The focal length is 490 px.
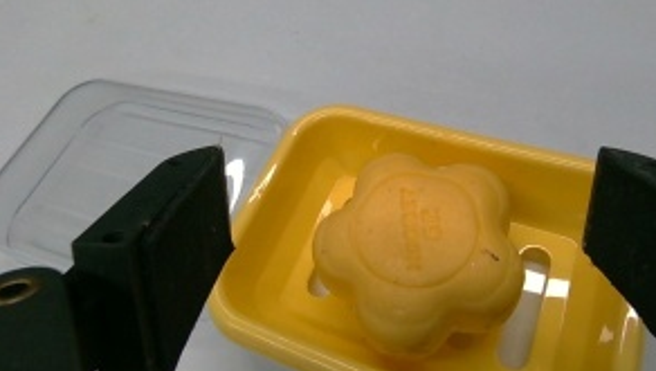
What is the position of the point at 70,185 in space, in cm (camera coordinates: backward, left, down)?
(-25.0, 12.6, 0.0)

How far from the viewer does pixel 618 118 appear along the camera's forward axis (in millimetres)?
198

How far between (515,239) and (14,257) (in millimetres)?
219

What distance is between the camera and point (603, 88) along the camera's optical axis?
0.679 feet

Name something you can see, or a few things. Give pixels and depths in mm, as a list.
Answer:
- orange flower-shaped soap bar (418, 252): 139 mm
- yellow soap dish (578, 354): 148 mm

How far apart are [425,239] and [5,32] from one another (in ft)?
1.096

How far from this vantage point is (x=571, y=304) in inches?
6.22

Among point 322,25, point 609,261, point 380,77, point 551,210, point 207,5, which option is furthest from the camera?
point 207,5

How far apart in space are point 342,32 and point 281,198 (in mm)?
120

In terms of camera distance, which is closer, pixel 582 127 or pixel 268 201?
pixel 268 201

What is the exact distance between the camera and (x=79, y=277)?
0.225 feet

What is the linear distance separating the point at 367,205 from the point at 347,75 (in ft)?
0.370

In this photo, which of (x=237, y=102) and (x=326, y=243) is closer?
(x=326, y=243)

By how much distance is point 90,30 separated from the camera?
1.035 feet

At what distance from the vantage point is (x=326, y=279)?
15.2 cm

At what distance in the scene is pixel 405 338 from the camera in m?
0.134

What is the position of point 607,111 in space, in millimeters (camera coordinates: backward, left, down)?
(-201, -121, -32)

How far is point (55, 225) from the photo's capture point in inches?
9.39
